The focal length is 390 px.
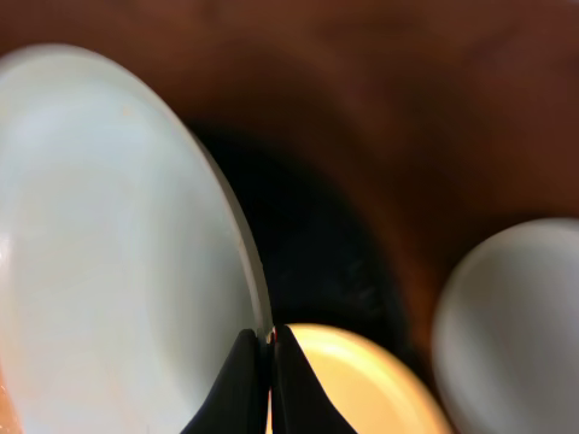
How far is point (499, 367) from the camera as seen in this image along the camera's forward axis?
0.303 meters

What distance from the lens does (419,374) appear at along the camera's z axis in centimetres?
30.0

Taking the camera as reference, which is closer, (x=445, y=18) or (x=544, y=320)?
(x=544, y=320)

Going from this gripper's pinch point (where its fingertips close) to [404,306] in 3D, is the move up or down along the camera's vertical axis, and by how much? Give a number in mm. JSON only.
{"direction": "down", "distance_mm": 35}

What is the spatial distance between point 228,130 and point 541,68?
285mm

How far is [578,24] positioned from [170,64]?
1.223 ft

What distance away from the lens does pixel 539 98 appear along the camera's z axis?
0.361 meters

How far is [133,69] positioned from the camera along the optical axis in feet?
1.069

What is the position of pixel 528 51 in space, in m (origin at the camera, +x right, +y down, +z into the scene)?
(0.214, -0.150, 0.370)

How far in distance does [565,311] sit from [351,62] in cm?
25.9

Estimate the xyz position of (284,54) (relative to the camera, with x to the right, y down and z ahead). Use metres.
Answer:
(-0.006, -0.143, 0.343)

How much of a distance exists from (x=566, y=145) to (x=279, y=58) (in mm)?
257

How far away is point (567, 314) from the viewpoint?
0.309 metres

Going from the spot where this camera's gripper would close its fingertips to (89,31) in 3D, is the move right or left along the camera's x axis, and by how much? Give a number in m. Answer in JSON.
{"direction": "left", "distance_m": 0.168}

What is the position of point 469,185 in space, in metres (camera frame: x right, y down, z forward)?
(0.148, -0.026, 0.337)

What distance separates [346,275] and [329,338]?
49mm

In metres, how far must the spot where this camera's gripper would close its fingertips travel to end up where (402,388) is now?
0.227

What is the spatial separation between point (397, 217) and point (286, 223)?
0.090 meters

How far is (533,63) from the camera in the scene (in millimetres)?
367

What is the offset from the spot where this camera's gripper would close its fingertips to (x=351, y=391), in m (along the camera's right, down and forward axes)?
(0.052, 0.089, 0.188)

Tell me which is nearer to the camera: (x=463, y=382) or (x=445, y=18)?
(x=463, y=382)

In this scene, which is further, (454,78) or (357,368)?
(454,78)

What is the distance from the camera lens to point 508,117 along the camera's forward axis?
1.159ft

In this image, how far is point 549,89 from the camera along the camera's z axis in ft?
1.193

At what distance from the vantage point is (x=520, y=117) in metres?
0.355
